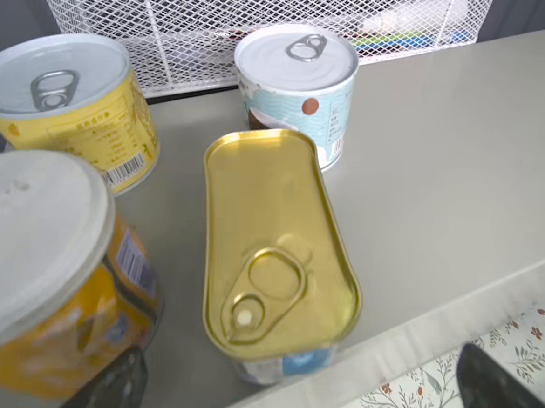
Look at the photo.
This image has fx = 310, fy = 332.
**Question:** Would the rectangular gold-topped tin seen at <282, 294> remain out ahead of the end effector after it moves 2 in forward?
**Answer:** no

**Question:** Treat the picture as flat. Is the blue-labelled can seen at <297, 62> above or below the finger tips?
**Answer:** above

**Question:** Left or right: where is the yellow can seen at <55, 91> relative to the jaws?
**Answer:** left

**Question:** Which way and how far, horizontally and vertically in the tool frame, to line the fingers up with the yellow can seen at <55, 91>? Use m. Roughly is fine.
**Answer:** left 0.12 m and up 0.06 m

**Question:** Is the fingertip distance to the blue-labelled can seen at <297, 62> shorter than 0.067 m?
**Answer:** no

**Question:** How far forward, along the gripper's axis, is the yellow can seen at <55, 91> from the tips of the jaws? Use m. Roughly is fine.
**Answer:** 0.10 m

